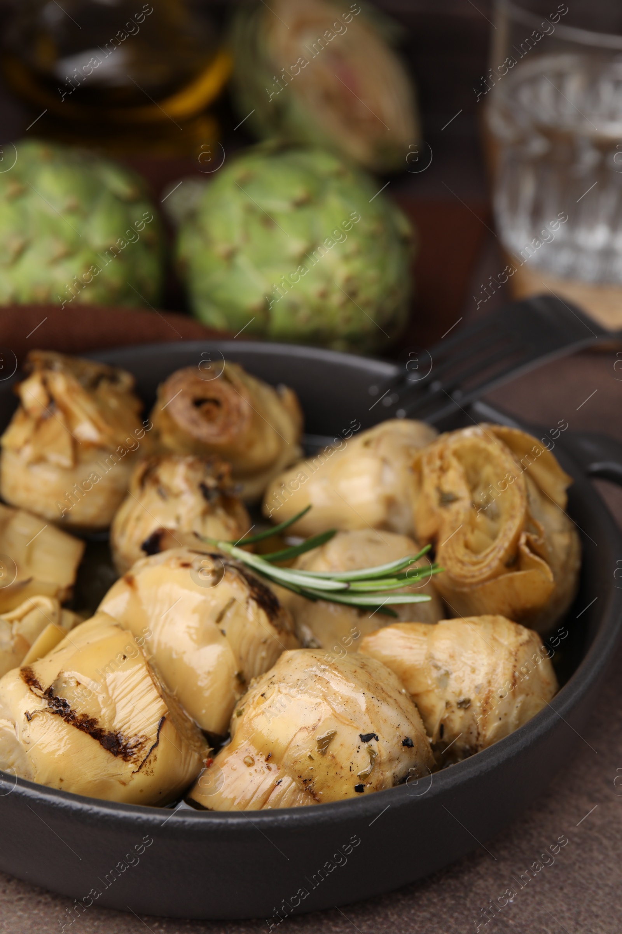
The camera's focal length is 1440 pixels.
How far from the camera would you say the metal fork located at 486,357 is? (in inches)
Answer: 16.9 inches
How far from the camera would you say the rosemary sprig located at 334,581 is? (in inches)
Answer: 13.3 inches
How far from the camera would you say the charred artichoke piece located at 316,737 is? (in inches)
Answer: 11.6 inches
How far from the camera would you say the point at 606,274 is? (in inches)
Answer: 20.4 inches
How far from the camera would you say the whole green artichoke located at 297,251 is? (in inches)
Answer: 17.5 inches
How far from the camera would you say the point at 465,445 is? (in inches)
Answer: 13.7 inches
